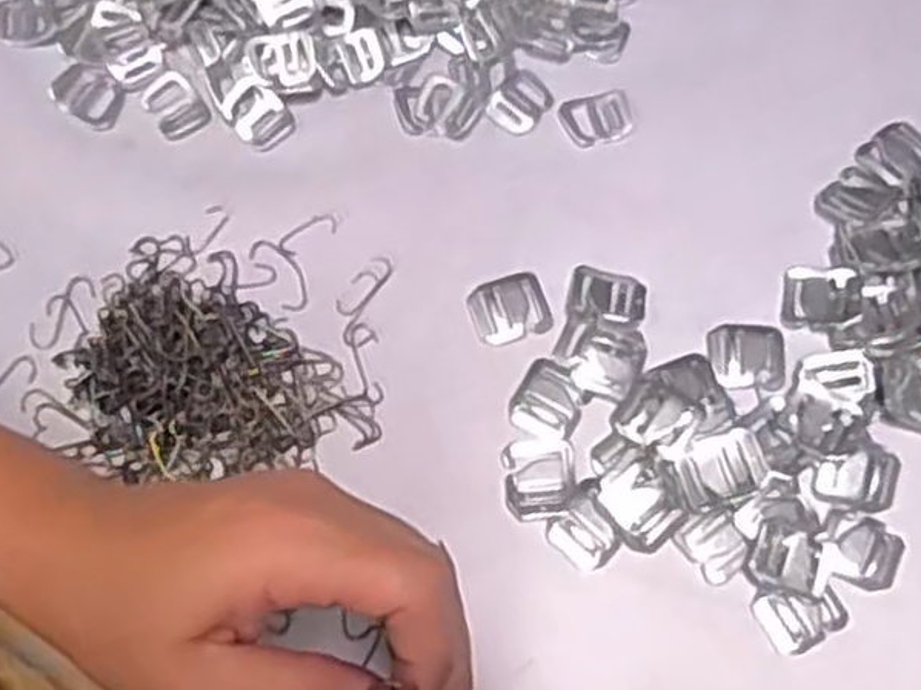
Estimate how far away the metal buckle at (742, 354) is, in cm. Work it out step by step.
Endpoints: (708, 358), (786, 358)
Real size ≈ 3.6 cm
Size in pixels = 786 - 708 = 78 px
Focal length ≈ 1080 px
Depth = focal length * real size / size in pixels = 1080 * 3.6 / 78 = 49.8 cm
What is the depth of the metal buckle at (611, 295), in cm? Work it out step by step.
Endpoints: (567, 292), (646, 300)
Real size ≈ 3.7 cm
Size in pixels = sqrt((646 - 567)^2 + (300 - 292)^2) = 79 px
Depth = focal length * real size / size in pixels = 1080 * 3.7 / 79 = 50.6 cm
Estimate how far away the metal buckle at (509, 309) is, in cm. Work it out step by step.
Endpoints: (470, 323), (547, 297)
Real size ≈ 3.7 cm
Size in pixels = sqrt((547 - 470)^2 + (323 - 297)^2) = 81 px
Depth = focal length * real size / size in pixels = 1080 * 3.7 / 81 = 49.3 cm
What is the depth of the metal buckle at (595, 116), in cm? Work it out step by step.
Endpoints: (559, 124), (631, 108)
Real size ≈ 3.7 cm
Size in pixels = sqrt((631 - 559)^2 + (124 - 108)^2) = 74 px
Depth = focal length * real size / size in pixels = 1080 * 3.7 / 74 = 54.0 cm
